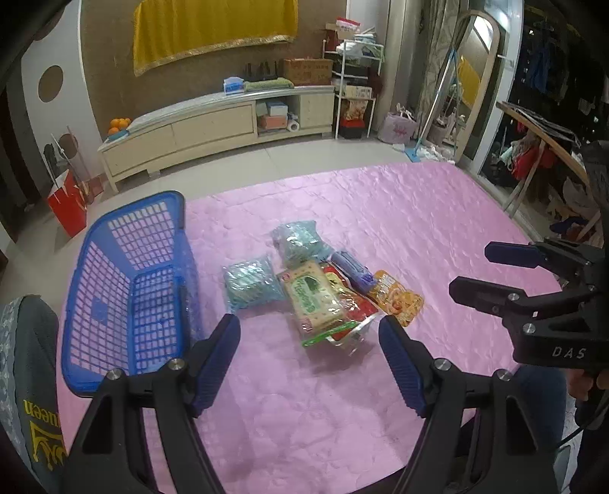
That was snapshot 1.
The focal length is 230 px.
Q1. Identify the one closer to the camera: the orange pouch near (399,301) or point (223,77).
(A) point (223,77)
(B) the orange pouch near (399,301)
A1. (B) the orange pouch near (399,301)

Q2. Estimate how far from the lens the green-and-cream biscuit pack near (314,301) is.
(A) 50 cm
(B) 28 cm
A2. (B) 28 cm

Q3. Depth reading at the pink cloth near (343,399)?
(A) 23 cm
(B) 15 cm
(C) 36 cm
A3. (A) 23 cm

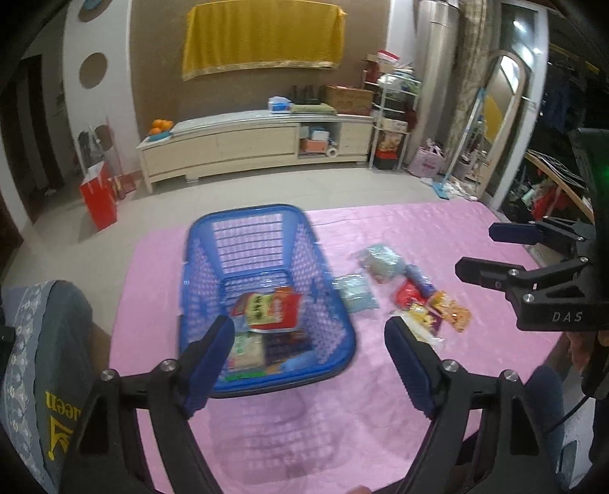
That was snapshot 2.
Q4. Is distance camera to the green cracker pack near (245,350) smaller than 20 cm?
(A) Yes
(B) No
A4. (B) No

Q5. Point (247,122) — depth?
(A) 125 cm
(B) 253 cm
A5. (A) 125 cm

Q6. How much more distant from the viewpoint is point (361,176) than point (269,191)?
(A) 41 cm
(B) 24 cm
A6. (B) 24 cm

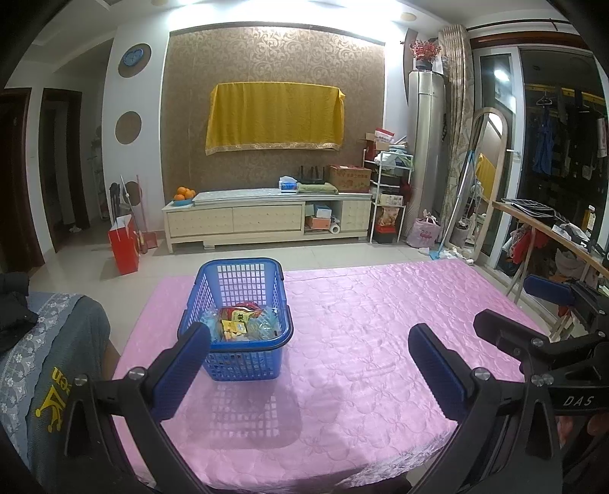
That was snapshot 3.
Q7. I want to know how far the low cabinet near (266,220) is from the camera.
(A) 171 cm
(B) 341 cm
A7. (A) 171 cm

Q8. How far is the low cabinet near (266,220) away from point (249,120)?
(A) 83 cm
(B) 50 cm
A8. (A) 83 cm

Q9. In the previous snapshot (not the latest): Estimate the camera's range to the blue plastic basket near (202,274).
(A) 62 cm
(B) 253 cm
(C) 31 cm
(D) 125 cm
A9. (C) 31 cm

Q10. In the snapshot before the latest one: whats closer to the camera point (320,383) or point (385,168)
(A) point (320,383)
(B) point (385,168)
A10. (A) point (320,383)

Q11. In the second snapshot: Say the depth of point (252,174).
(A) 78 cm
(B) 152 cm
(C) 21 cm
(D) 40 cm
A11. (B) 152 cm

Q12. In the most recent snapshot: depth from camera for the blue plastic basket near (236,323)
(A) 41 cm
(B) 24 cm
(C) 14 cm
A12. (A) 41 cm

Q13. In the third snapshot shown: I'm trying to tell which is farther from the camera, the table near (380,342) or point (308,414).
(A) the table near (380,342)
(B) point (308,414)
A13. (A) the table near (380,342)

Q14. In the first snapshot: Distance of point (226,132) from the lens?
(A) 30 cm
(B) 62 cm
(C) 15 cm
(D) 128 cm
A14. (D) 128 cm

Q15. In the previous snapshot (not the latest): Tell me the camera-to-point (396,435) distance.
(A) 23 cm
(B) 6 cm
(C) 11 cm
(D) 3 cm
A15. (A) 23 cm

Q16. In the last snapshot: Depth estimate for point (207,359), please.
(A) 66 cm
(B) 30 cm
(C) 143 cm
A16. (B) 30 cm

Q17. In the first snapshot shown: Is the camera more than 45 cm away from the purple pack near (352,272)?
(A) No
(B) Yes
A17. (A) No

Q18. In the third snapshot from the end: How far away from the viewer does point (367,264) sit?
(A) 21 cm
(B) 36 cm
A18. (B) 36 cm

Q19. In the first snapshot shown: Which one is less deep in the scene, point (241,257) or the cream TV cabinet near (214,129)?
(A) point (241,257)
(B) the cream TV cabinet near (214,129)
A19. (A) point (241,257)

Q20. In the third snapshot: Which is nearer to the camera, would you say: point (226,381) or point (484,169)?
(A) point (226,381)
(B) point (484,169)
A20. (A) point (226,381)

